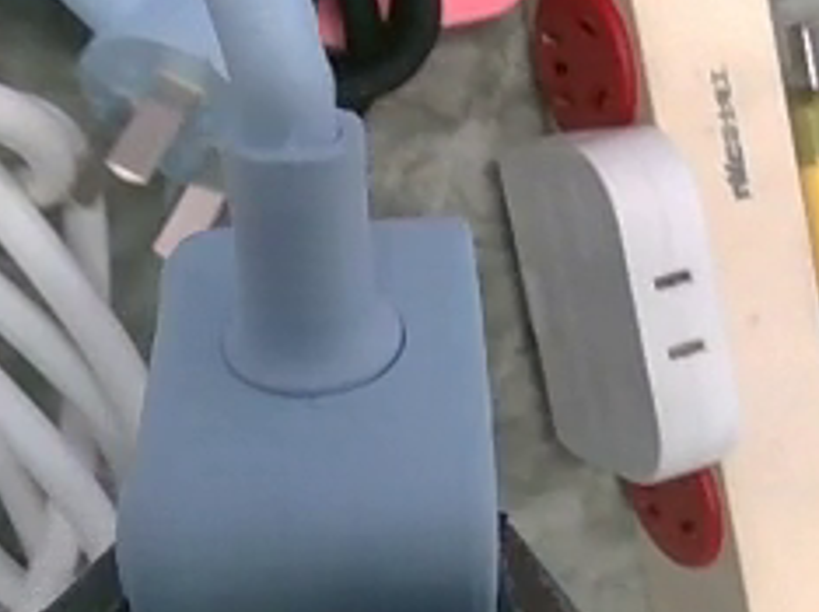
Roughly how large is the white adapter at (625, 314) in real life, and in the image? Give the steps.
Physical span ≈ 6.3 cm
Opposite edges: (590, 135), (659, 481)
Apparent span = sqrt((659 - 590)^2 + (481 - 135)^2) = 353 px
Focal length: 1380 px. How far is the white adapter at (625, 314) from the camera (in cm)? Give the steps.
Depth = focal length * physical span / apparent span = 1380 * 6.3 / 353 = 24.6 cm
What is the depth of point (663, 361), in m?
0.241
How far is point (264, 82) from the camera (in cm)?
9.2
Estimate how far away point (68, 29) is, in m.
0.246
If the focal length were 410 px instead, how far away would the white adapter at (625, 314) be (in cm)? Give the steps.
Depth = focal length * physical span / apparent span = 410 * 6.3 / 353 = 7.3 cm
